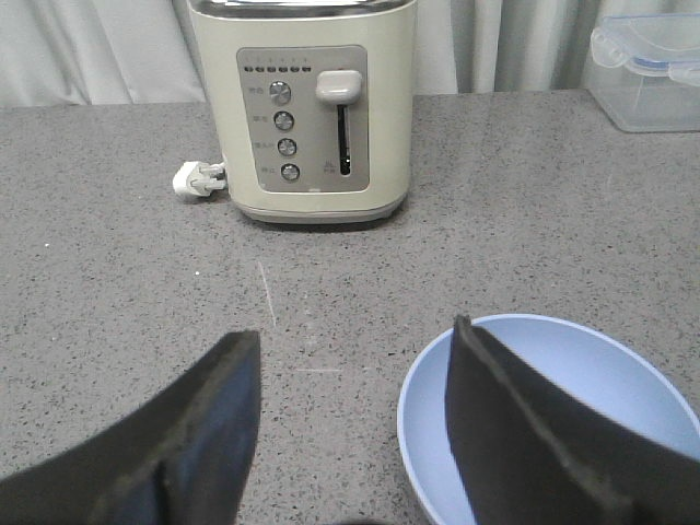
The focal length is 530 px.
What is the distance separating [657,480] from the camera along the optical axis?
2.55 inches

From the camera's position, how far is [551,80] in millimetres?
631

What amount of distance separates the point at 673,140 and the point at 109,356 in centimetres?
53.0

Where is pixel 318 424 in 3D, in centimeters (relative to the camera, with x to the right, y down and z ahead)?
(-1.8, 10.6, 30.6)

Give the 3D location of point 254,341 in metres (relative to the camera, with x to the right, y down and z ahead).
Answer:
(-0.020, 0.021, 0.110)

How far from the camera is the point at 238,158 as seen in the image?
1.295ft

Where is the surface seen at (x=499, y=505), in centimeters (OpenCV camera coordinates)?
(2.5, 4.5, 9.0)

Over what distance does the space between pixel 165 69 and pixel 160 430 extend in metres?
0.603

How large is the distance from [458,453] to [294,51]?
0.281 metres

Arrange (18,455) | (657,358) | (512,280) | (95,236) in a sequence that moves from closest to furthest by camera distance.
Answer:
(18,455)
(657,358)
(512,280)
(95,236)

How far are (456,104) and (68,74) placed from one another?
17.60 inches

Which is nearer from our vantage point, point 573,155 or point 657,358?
point 657,358

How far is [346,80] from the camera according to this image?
336 millimetres

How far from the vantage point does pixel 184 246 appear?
1.414 ft

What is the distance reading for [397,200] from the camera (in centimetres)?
42.6

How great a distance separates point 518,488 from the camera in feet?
0.272

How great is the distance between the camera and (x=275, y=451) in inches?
11.61

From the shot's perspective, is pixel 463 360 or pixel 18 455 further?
pixel 18 455

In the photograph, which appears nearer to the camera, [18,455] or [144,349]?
[18,455]

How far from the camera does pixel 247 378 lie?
10.3cm

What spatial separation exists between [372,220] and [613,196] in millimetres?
207

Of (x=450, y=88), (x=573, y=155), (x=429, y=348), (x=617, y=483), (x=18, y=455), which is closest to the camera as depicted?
(x=617, y=483)

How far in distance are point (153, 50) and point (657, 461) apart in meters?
0.631
